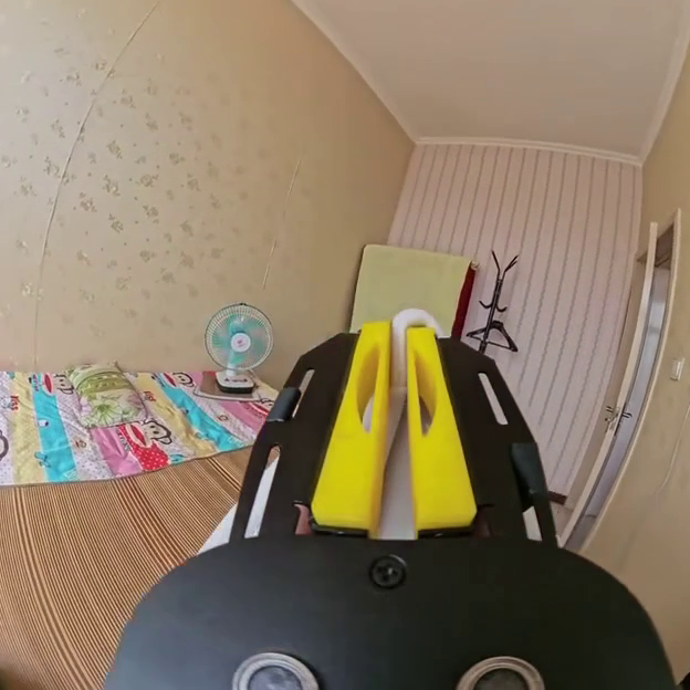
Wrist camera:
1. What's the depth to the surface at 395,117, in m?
2.60 m
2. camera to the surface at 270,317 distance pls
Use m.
2.30 m
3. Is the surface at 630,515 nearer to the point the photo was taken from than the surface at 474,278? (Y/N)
Y
